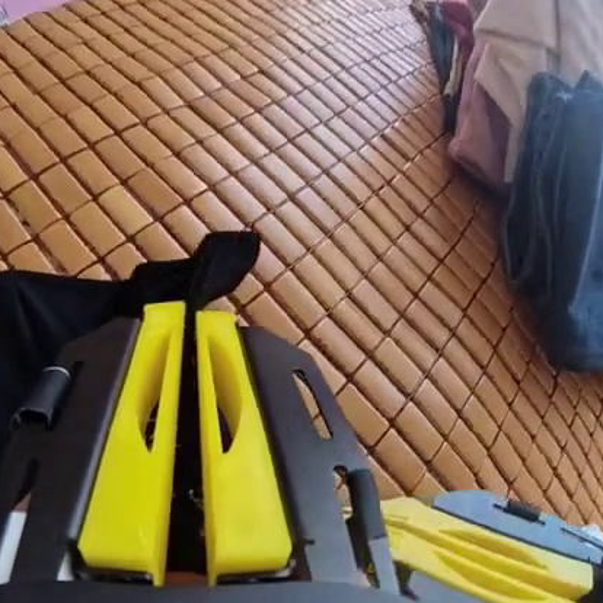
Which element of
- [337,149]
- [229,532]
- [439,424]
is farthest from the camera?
[337,149]

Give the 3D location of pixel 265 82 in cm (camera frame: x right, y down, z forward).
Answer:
(-2.7, -21.8, 37.8)

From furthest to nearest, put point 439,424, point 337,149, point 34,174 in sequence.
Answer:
point 337,149
point 439,424
point 34,174

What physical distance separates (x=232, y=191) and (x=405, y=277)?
0.518ft

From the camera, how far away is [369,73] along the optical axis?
457mm

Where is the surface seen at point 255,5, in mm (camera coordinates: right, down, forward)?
(-37, -369, 436)

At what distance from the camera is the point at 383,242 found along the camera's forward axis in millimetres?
351

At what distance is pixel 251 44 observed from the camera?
0.40 m

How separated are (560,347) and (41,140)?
46.3 centimetres

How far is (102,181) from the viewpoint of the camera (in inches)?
10.41

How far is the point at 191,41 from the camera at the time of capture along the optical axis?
365 mm

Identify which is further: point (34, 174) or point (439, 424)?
point (439, 424)

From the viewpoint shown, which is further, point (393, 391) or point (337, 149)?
point (337, 149)

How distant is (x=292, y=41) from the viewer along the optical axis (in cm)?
42.7

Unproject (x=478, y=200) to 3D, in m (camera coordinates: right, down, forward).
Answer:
(0.199, -0.108, 0.435)

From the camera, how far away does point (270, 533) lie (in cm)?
6.4

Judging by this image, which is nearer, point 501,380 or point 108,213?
point 108,213

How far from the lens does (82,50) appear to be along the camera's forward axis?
1.005 ft

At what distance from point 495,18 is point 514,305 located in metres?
0.28

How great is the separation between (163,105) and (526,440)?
16.99 inches

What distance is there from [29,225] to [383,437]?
28.3 centimetres

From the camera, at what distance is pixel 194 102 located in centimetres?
33.0

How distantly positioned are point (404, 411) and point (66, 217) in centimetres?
27.5
